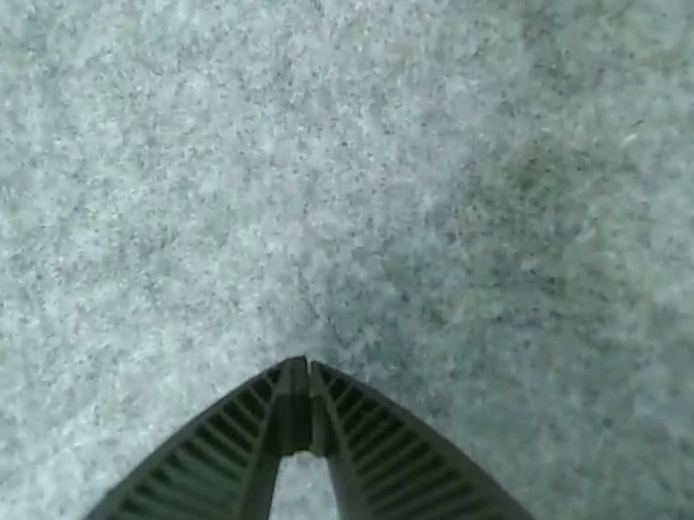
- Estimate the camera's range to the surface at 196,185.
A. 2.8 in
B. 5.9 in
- B
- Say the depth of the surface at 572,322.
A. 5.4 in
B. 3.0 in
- A
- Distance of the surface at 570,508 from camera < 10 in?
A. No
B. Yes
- B
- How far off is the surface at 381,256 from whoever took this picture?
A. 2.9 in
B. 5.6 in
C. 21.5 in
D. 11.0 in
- B
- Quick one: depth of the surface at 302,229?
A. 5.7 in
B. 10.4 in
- A
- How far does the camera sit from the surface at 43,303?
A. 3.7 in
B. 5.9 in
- B
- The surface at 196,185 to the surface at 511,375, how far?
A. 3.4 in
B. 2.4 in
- A
